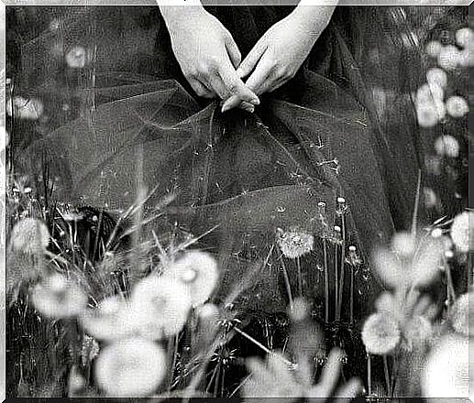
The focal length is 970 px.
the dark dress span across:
55 cm
